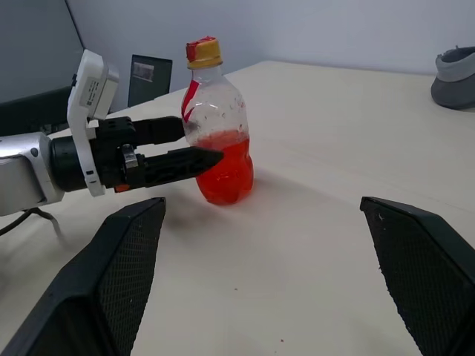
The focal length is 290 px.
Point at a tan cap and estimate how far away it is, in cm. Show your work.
Pixel: (203, 53)
Endpoints: (187, 56), (219, 49)
Size in pixels = sqrt((219 - 187)^2 + (56 - 49)^2) = 33 px
True size: about 3.0 cm
Depth = focal length * true size / size in pixels = 290 * 3.0 / 33 = 26.4 cm
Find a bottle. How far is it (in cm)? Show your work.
Pixel: (213, 107)
Endpoints: (204, 37), (225, 204)
Size in pixels = sqrt((225 - 204)^2 + (204 - 37)^2) = 168 px
True size: about 17.2 cm
Depth = focal length * true size / size in pixels = 290 * 17.2 / 168 = 29.7 cm
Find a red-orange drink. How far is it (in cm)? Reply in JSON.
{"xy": [226, 183], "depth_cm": 31.7}
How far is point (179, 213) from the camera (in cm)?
33.6
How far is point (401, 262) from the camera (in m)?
0.08
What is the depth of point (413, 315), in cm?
7.5
